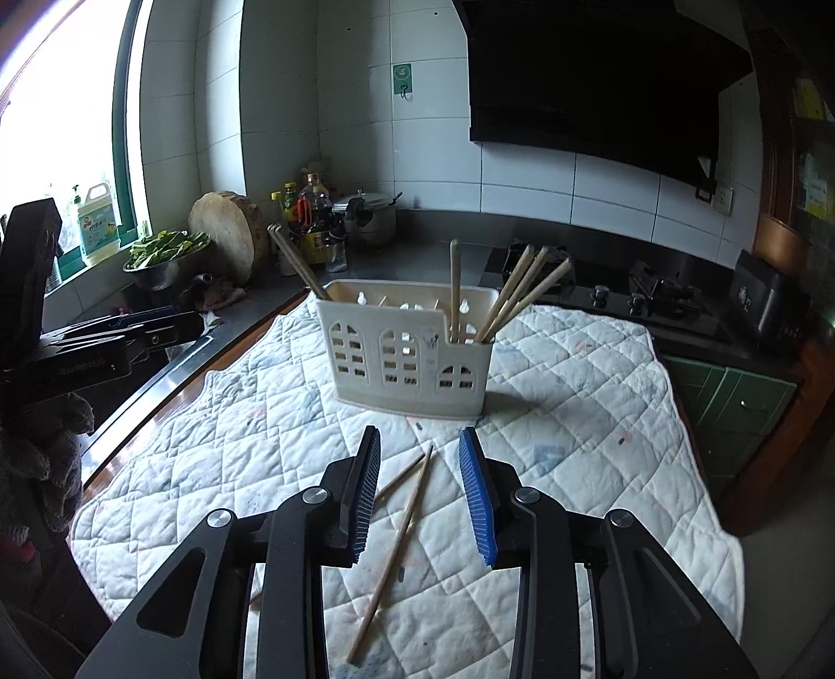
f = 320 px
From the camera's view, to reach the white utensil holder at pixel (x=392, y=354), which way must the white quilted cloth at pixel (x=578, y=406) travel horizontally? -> left
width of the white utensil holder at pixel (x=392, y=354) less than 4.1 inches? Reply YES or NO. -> NO
